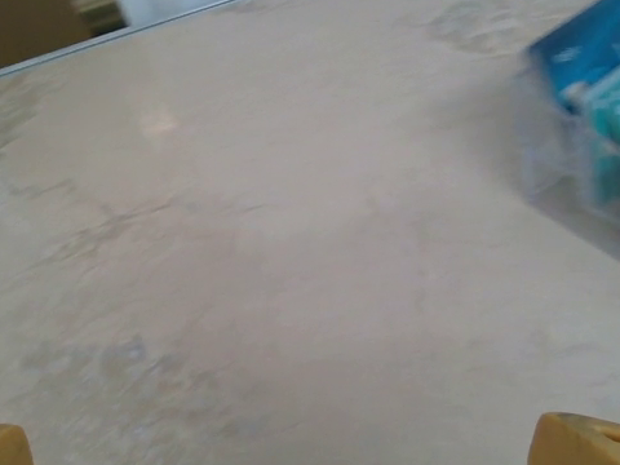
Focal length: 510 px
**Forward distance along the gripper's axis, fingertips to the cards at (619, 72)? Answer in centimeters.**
15.6 centimeters

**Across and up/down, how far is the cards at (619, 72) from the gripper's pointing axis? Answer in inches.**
5.7 inches right, 1.9 inches up

